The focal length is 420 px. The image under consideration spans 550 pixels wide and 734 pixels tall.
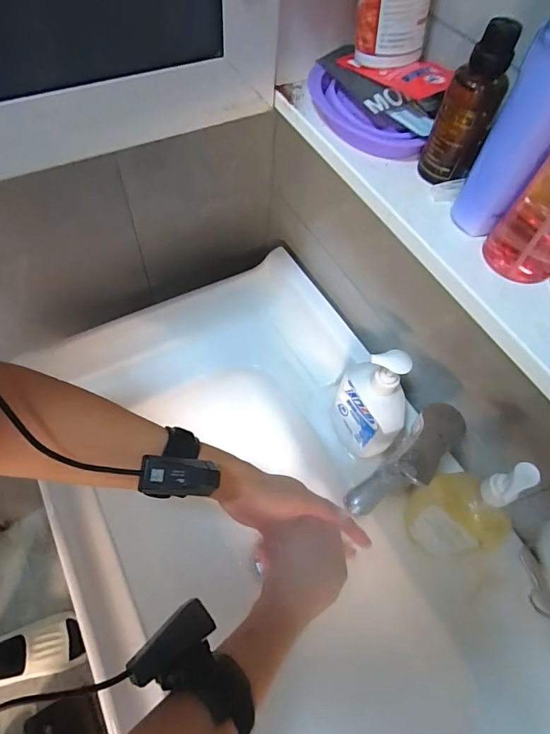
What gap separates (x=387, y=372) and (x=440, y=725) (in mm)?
387

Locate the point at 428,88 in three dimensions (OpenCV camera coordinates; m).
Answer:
(0.121, -0.220, 0.335)

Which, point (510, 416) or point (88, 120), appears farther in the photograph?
point (510, 416)

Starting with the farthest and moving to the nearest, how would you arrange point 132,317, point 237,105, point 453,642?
point 132,317 → point 453,642 → point 237,105

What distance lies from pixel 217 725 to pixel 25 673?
1.116 metres

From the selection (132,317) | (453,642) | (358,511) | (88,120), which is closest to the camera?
(88,120)

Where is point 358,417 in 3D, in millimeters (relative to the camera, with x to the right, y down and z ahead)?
(115, 70, 573)

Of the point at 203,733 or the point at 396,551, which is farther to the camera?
the point at 396,551

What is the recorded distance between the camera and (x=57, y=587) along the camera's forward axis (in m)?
1.203

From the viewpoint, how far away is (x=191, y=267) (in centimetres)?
77.7

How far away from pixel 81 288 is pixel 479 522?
67.9 centimetres

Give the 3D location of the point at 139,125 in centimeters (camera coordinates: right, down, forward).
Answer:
(-10.9, -19.5, 33.9)

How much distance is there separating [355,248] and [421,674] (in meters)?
0.550

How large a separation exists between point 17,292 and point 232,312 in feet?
1.135

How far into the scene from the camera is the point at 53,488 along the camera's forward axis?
527 mm

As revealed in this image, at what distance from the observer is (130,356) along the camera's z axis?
659 mm

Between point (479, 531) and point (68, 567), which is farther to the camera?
point (68, 567)

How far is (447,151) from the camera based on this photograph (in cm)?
30.7

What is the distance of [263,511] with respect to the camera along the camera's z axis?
447 millimetres

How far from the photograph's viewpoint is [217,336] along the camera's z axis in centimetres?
68.5

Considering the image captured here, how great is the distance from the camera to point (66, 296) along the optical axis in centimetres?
70.8

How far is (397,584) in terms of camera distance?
1.730 ft

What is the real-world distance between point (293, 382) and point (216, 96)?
406mm
